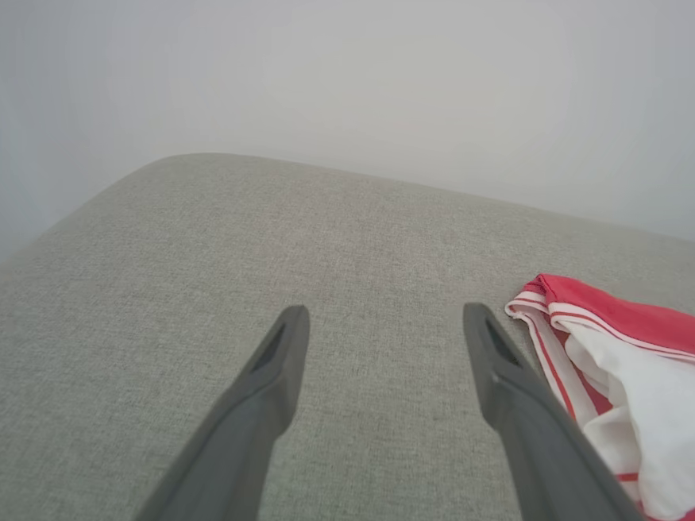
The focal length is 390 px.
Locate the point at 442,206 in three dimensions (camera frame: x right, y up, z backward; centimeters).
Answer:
(8.2, 4.7, -33.1)

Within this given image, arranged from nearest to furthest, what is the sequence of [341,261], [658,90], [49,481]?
[49,481] < [341,261] < [658,90]

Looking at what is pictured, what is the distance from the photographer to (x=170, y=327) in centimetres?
23.4

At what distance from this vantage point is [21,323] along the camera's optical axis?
9.36 inches

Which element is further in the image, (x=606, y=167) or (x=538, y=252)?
(x=606, y=167)

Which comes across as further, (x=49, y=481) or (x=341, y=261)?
(x=341, y=261)

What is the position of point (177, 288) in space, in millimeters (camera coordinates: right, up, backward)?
(-107, -18, -258)

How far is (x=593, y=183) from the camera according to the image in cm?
57.9

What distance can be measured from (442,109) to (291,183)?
0.31m

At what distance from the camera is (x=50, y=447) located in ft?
0.60

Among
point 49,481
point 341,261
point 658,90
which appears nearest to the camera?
point 49,481

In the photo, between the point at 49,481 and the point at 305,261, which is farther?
the point at 305,261

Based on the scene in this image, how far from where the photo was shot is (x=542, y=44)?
1.557 ft

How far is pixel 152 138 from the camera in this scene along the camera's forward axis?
0.65 m

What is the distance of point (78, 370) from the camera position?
21.2 cm

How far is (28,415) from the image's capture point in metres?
0.19

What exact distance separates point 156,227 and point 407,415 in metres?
0.23

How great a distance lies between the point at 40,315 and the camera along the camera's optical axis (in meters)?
0.24

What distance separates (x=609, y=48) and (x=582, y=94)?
0.06 meters

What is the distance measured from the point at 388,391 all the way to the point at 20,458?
0.17 metres

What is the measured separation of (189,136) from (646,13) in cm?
66.6

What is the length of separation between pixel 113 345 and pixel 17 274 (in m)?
0.11

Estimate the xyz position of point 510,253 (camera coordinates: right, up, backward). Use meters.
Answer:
(0.122, 0.005, -0.281)
